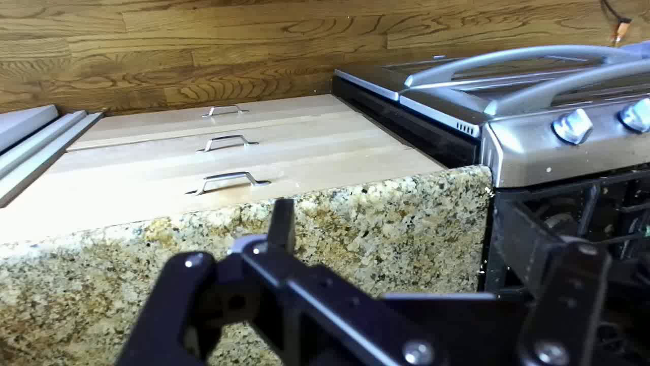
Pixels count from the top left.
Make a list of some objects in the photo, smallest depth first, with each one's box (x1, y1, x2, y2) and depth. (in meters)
1. stainless steel stove: [333, 45, 650, 188], 0.570 m
2. light wood drawer cabinet: [0, 96, 443, 236], 0.782 m

